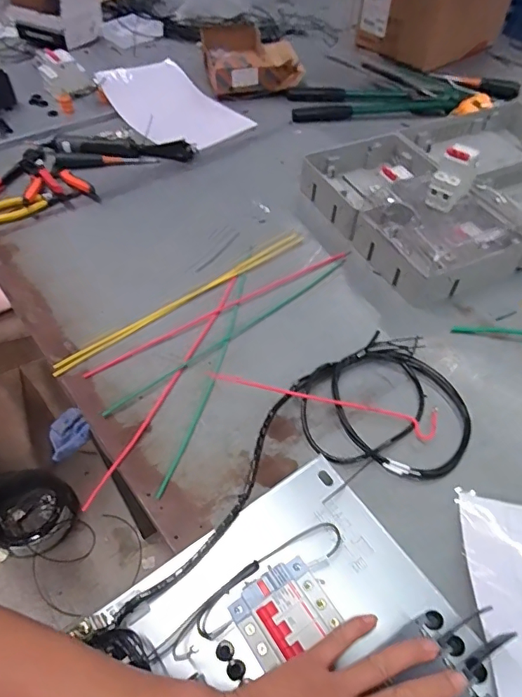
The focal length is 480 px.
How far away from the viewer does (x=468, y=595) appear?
17.16 inches

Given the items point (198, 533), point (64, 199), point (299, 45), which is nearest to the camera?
point (198, 533)

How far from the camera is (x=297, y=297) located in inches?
28.79

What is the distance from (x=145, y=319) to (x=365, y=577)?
0.445 metres

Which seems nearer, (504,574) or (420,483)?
(504,574)

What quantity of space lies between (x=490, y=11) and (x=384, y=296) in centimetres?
100.3

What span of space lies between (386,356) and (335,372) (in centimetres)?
7.7

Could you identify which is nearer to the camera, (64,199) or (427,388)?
(427,388)

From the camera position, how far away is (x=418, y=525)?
1.613 feet

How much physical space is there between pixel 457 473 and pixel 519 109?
808mm

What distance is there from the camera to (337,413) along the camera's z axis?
59.0 cm

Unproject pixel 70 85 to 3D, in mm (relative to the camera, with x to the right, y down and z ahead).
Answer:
(-390, -528, 1053)

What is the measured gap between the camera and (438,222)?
72.2 centimetres

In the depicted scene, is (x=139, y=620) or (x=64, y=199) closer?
(x=139, y=620)

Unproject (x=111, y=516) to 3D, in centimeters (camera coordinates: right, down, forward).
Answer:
(-35.3, 39.8, 108.3)

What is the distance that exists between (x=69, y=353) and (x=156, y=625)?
36.7cm

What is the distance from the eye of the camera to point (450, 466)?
1.785 feet

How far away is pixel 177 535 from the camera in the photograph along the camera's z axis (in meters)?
0.481

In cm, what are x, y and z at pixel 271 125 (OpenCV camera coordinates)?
(2.1, -45.7, 107.6)

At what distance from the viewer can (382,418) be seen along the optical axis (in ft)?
1.917

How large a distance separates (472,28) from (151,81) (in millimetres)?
800

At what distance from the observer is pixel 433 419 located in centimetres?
58.9

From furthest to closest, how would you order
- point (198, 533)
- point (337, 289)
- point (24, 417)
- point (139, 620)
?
point (24, 417) > point (337, 289) > point (198, 533) > point (139, 620)
